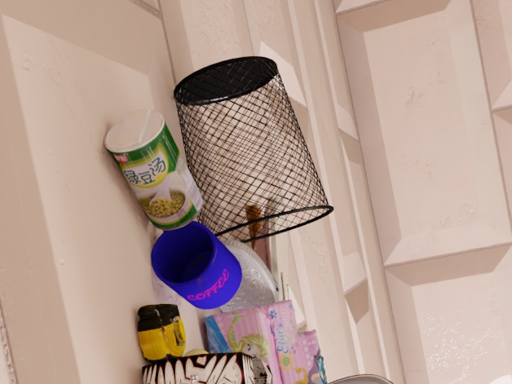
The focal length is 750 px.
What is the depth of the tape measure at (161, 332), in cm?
80.0
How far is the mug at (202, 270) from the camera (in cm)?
87.8
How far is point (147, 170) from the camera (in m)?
0.783
